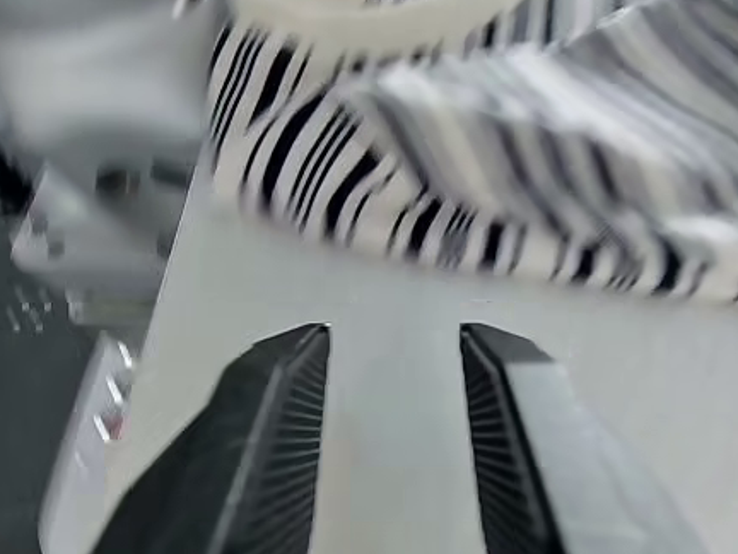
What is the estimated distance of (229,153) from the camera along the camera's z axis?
13.4cm

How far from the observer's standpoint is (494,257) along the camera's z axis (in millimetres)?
126

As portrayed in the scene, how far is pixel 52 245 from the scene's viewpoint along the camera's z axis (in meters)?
0.29

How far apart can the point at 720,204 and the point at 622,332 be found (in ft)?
0.13

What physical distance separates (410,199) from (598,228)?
46mm

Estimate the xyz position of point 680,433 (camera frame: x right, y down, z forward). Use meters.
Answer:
(0.068, 0.034, 0.108)

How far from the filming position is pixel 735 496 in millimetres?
100

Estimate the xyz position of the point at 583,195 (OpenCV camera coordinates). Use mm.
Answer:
(52, -20, 125)

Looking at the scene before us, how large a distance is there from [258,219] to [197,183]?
0.02m

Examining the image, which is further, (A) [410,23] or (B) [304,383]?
(A) [410,23]

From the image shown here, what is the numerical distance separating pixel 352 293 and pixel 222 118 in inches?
2.17

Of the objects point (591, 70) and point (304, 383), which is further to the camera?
point (591, 70)

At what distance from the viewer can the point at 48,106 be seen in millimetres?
187

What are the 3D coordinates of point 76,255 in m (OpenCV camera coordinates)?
(-0.153, -0.011, 0.285)

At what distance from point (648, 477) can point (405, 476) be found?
6.1 cm

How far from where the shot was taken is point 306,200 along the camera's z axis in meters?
0.13

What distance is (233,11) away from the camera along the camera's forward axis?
14.6cm

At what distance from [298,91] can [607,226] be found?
0.08 meters

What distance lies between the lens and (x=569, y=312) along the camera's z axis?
0.12m

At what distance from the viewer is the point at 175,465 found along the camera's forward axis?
62 millimetres
